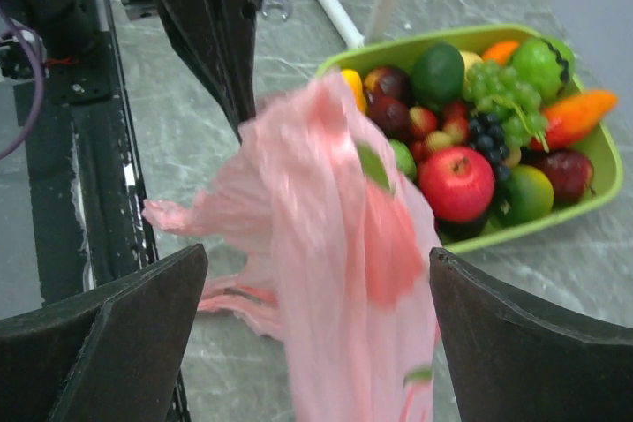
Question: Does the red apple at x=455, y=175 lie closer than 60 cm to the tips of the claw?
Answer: Yep

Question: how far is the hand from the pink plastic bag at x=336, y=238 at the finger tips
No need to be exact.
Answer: Approximately 3 cm

